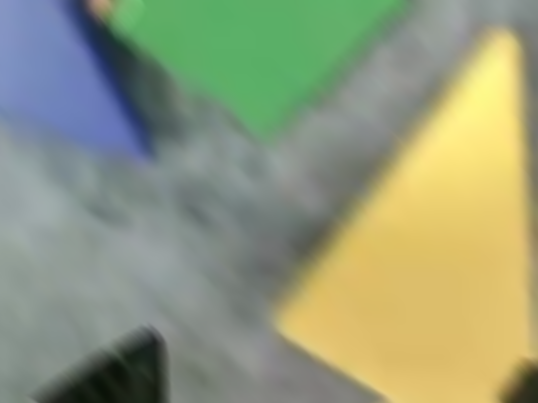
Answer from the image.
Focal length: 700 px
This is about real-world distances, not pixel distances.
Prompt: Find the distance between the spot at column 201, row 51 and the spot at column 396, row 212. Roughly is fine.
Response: I'd say 2 in.

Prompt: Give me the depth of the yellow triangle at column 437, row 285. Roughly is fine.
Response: Approximately 5 in.

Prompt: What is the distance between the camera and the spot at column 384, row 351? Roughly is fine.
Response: Looks like 6 in.

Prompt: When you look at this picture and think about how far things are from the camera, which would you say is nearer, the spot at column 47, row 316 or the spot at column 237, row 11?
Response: The closer one is the spot at column 237, row 11.

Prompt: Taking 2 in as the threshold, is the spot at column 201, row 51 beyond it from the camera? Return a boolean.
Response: true

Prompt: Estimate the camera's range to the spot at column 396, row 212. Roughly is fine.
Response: That's 5 in.

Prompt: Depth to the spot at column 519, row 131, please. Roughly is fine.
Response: Its depth is about 5 in.

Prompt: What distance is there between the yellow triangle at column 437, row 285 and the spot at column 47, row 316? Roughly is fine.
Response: My estimate is 3 in.

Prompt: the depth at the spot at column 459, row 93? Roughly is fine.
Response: Maybe 5 in.

